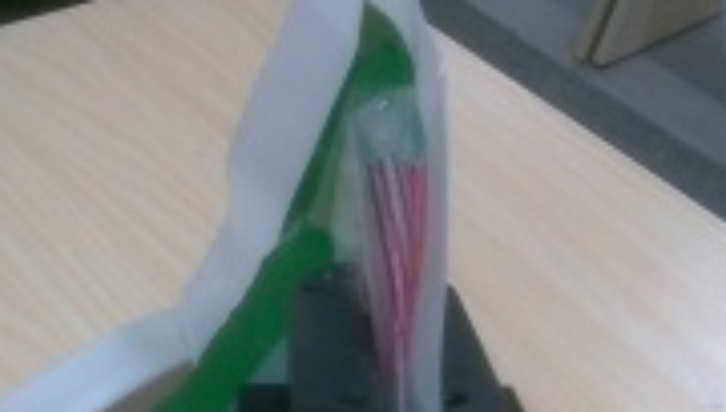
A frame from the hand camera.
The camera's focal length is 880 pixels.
Q1. From where this photo was taken, how far away is the spot at pixel (635, 38)?
A1. Estimated at 193.9 cm.

Q2. What's farther from the viewpoint: the spot at pixel (336, 296) or the spot at pixel (542, 203)?
A2. That's the spot at pixel (542, 203).

Q3. From where the camera stands, is the spot at pixel (635, 127) or the spot at pixel (707, 280) closer?
A3. The spot at pixel (707, 280) is in front.

Q4. How much further from the camera does the spot at pixel (655, 268) appear to be than the spot at pixel (10, 288)?
A4. 8.4 cm more distance.

Q5. Compute the norm of the vector from the spot at pixel (635, 38) to the spot at pixel (655, 268).
A5. approx 160.2 cm

